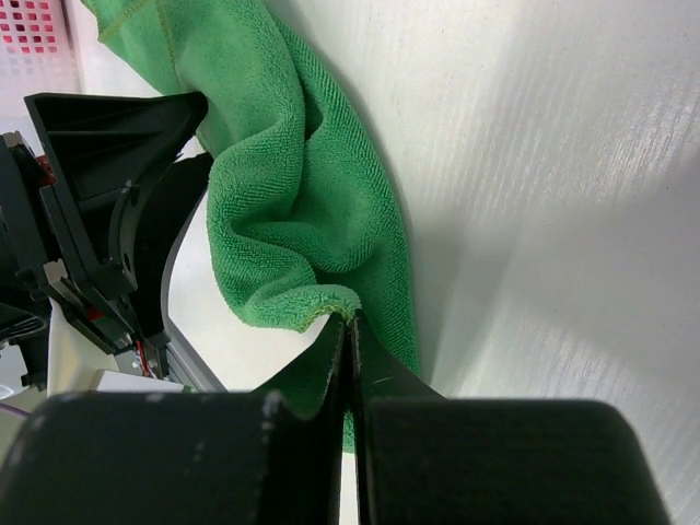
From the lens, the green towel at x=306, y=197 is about 19 centimetres away.
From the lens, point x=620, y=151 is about 12 centimetres away.
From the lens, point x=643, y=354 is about 12 centimetres away.
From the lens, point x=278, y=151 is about 18 centimetres away.
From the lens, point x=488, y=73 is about 14 centimetres away.
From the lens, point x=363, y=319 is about 13 centimetres away.
